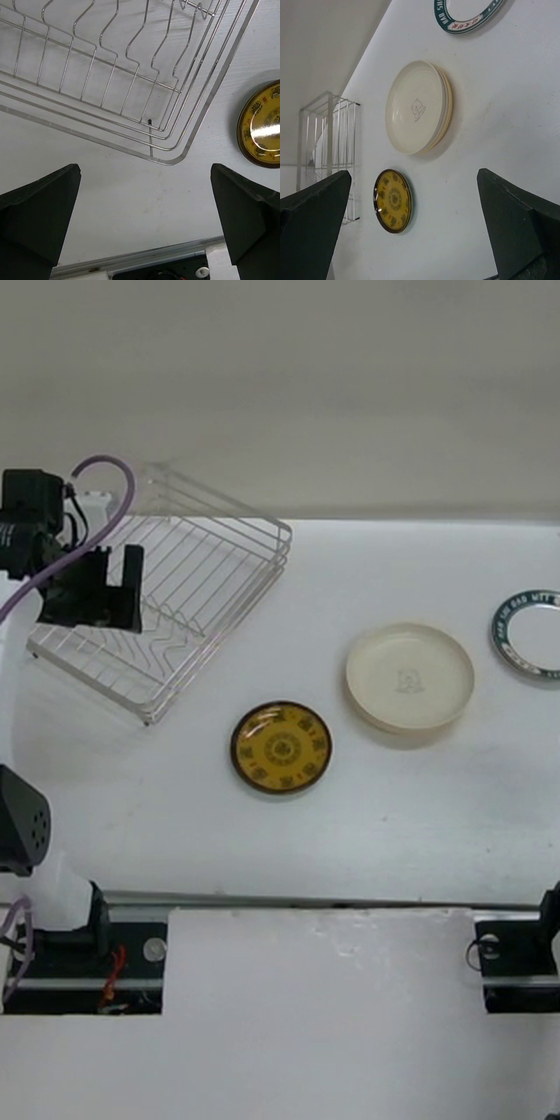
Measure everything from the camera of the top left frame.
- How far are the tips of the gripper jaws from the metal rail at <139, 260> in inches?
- Approx. 15 in.
